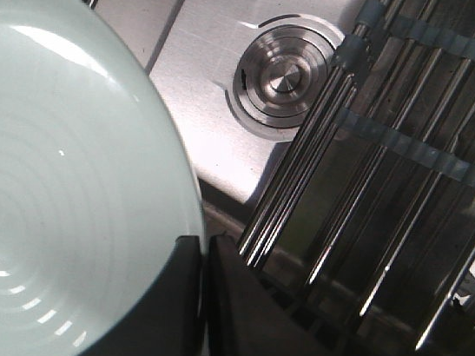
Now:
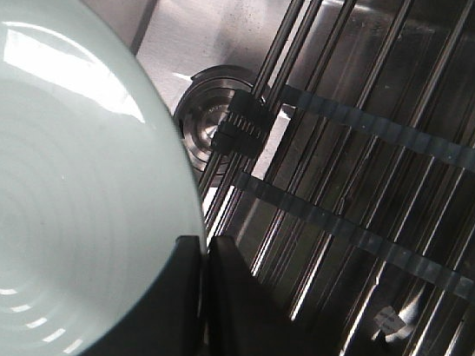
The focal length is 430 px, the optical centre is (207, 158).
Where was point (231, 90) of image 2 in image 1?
[300, 40]
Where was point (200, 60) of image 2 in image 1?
[268, 8]
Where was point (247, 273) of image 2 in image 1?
on the gripper
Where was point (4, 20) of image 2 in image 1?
moved
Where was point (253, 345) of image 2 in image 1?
on the gripper
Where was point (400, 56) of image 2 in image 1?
out of view
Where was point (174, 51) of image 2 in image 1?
out of view
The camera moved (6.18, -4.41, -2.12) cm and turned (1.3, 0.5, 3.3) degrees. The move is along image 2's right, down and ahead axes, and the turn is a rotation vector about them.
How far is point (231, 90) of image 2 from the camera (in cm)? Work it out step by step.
Match in image 1: (300, 40)
Lens distortion: small
Corrected for the turn = (300, 40) rotated by (-1.3, -0.5, -3.3) degrees = (289, 46)
Shift in x = 289 - 231 = 58 px
Pixels from centre = 289 - 207 = 82 px
Depth = (focal length * move right - pixels from centre * move ahead) / shift = (430 * 6.18 - 82 * (-2.12)) / 58 = (2657.4 - (-173.84)) / 58 = 2831.24 / 58 = 48.8 cm
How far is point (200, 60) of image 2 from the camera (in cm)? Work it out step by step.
Match in image 1: (268, 8)
Lens distortion: small
Corrected for the turn = (268, 8) rotated by (-1.3, -0.5, -3.3) degrees = (255, 16)
Shift in x = 255 - 200 = 55 px
Pixels from centre = 255 - 207 = 48 px
Depth = (focal length * move right - pixels from centre * move ahead) / shift = (430 * 6.18 - 48 * (-2.12)) / 55 = (2657.4 - (-101.76)) / 55 = 2759.16 / 55 = 50.2 cm
